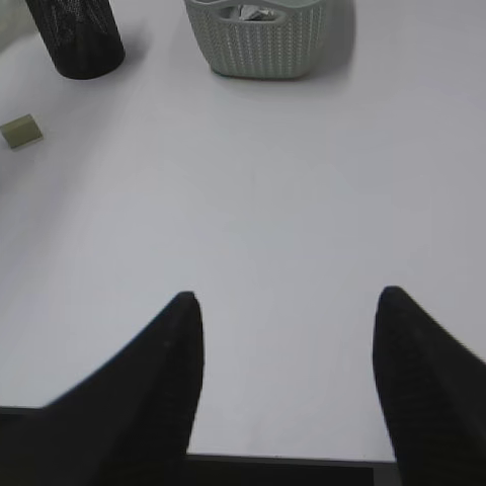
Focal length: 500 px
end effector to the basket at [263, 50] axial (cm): 42.3
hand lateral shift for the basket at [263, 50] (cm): left by 1.9
